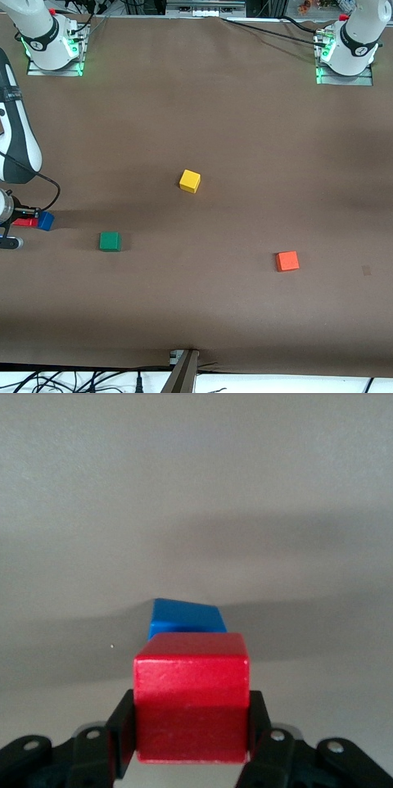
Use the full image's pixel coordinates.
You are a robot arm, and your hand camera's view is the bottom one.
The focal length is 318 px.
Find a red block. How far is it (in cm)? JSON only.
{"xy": [191, 699], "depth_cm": 14.1}
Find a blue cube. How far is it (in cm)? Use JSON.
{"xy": [186, 618], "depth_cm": 21.6}
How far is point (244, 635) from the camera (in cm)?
25.8
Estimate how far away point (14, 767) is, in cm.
9.7
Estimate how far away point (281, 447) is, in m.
0.219
